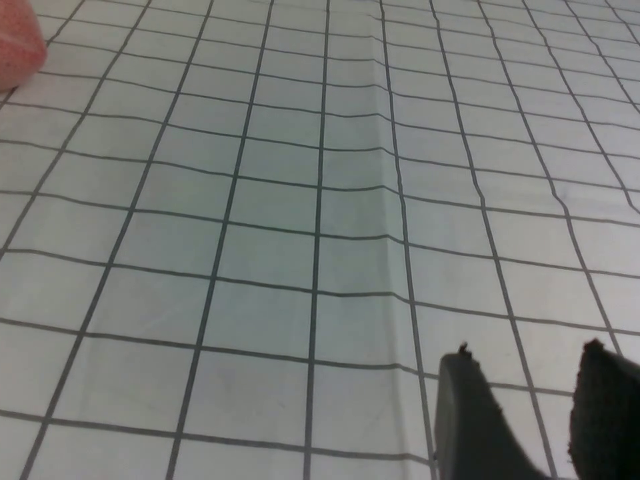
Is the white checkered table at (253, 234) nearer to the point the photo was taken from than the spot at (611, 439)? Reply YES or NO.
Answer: NO
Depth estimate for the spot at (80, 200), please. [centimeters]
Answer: about 31 centimetres
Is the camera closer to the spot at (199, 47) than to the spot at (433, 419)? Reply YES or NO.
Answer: NO
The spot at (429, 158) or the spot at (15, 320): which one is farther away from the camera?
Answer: the spot at (429, 158)
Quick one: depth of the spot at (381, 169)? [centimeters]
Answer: about 36 centimetres
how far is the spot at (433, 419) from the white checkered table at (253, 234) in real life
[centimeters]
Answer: about 13 centimetres
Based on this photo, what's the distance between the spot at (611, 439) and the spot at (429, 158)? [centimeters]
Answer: about 30 centimetres
